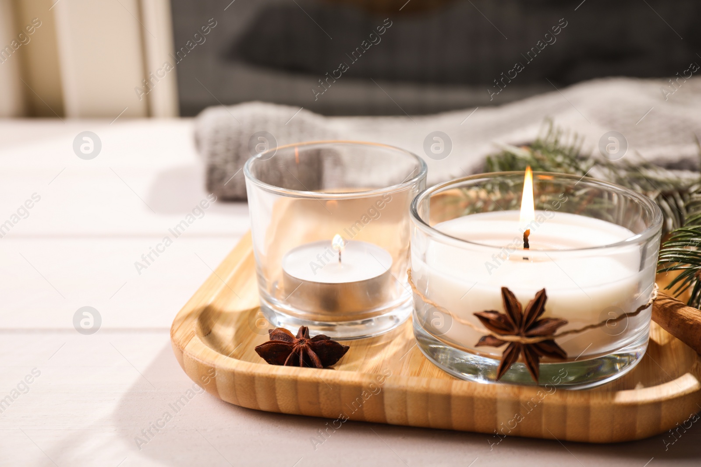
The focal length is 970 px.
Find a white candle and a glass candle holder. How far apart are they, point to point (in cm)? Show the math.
White candle: pixel (532, 272), depth ≈ 33.2 cm
Glass candle holder: pixel (556, 260), depth ≈ 32.1 cm
Offset across the image ≈ 0.7 cm
Depth offset = 33.2 - 32.1 = 1.1 cm
Straight-line distance = sqrt(offset across the image^2 + depth offset^2) = sqrt(0.7^2 + 1.1^2) = 1.3 cm
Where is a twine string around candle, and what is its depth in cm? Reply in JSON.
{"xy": [531, 338], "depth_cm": 32.3}
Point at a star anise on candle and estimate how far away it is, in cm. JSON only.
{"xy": [522, 330], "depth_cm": 32.3}
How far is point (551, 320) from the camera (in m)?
0.324
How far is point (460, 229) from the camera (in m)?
0.372
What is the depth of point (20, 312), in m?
0.431
